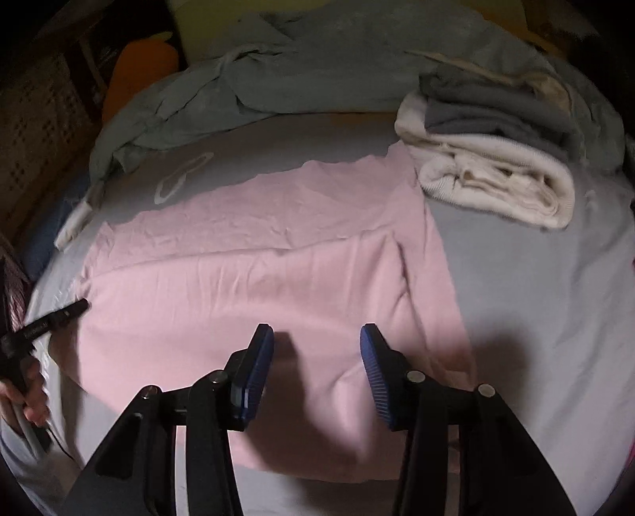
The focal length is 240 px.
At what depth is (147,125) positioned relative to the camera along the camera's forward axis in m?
0.495

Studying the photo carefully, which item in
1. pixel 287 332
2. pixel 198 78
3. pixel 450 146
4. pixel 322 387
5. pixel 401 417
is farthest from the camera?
pixel 198 78

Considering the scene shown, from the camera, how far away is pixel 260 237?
0.644ft

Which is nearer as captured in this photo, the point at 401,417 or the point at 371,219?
the point at 401,417

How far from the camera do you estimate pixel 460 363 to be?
4.14 inches

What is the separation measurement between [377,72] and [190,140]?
1.439ft

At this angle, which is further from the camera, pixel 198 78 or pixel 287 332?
pixel 198 78

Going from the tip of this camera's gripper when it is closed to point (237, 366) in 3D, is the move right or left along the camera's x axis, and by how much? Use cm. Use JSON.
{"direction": "left", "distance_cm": 3.2}

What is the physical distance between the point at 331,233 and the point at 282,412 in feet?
0.413

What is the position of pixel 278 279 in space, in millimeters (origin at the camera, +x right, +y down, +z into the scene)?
(-23, 7, 144)

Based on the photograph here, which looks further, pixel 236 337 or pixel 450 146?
pixel 450 146

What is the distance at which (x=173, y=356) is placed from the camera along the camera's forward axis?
140 millimetres

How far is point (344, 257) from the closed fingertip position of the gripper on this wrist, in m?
0.046

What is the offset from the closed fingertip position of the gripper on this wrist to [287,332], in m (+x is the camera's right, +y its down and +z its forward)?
(-0.017, 0.000, 0.003)

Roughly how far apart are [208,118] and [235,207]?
1.237 feet

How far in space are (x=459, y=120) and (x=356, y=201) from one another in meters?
0.115

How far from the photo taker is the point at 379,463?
3.29 inches

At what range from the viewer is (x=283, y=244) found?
0.188m

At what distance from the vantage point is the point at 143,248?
24.7 cm

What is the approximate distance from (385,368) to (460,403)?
0.105 ft

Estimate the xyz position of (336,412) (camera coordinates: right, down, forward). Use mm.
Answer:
(9, 70, 103)

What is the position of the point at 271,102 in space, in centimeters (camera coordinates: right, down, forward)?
(-8.4, -30.5, 37.0)

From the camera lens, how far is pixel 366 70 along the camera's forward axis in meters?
0.288

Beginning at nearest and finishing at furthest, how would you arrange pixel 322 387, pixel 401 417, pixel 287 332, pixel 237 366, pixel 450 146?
pixel 401 417, pixel 237 366, pixel 322 387, pixel 287 332, pixel 450 146

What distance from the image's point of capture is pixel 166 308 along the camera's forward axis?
0.159 m

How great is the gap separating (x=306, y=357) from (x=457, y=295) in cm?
9.6

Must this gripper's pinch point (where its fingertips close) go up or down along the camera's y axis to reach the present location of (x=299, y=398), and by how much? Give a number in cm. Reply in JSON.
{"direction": "down", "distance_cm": 3.0}
